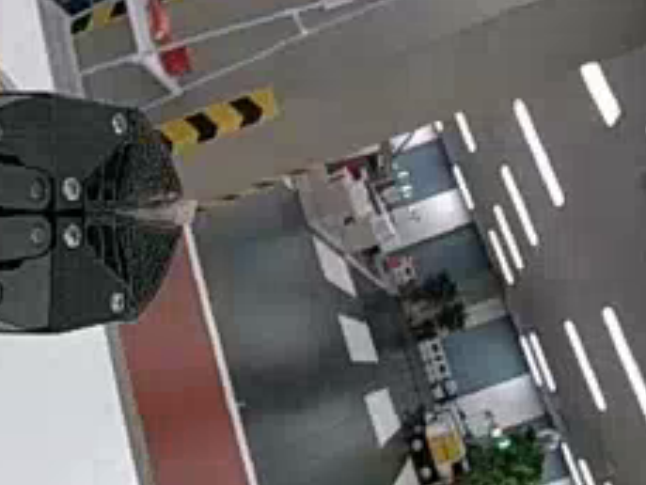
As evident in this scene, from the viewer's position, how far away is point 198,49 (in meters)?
2.481

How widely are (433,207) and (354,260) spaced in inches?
183.67

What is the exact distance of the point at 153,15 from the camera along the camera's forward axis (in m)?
2.278

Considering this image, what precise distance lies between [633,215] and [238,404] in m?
3.145

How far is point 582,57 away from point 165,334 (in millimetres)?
2287

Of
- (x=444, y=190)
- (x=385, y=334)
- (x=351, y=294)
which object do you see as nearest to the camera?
(x=351, y=294)

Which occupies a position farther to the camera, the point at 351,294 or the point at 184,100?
the point at 351,294

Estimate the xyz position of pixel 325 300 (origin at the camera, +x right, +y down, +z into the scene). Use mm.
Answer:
(48, 602, 6529)

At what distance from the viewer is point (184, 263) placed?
3210mm

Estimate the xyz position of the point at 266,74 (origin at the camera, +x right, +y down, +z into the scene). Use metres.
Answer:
(-0.214, -0.655, 2.384)

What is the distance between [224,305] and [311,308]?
7.186 ft

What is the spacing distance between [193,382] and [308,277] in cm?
329.0

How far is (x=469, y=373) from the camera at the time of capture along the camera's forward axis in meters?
14.038

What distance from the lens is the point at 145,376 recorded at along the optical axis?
2.434m

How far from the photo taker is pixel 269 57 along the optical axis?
2.388 m

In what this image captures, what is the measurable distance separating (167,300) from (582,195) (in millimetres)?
4180

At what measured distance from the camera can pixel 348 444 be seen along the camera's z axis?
204.91 inches

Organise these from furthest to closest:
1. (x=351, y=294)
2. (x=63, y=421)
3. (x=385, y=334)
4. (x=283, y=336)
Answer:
(x=385, y=334)
(x=351, y=294)
(x=283, y=336)
(x=63, y=421)

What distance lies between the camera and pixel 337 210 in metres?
7.436

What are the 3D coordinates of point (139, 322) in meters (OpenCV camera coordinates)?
(-0.722, 0.317, 2.546)

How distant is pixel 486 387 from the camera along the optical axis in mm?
13919

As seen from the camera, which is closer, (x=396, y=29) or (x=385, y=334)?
(x=396, y=29)

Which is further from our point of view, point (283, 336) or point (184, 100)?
point (283, 336)
